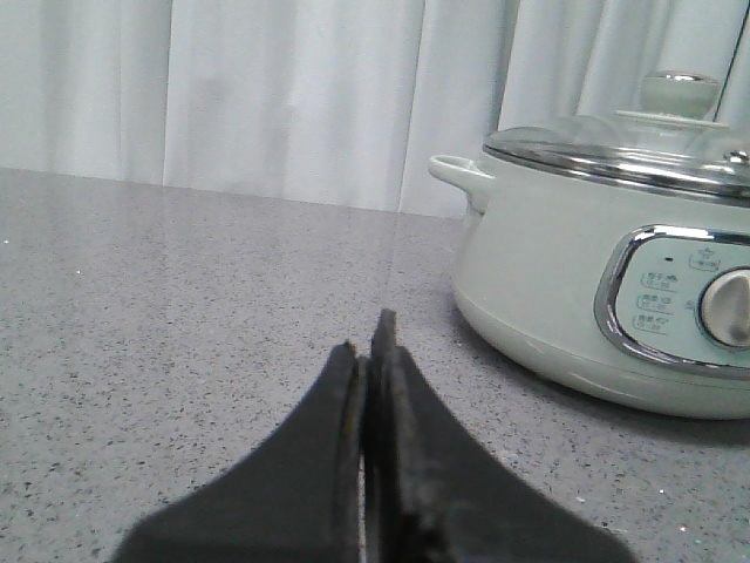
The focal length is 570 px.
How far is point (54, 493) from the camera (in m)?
0.229
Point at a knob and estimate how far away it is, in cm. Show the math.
Location: (724, 304)
Edges: (724, 273), (724, 344)
Apparent size = 344 − 273 = 71 px
Real size ≈ 3.5 cm
Depth = focal length × real size / apparent size = 570 × 3.5 / 71 = 28.1 cm
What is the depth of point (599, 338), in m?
0.313
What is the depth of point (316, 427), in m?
0.086
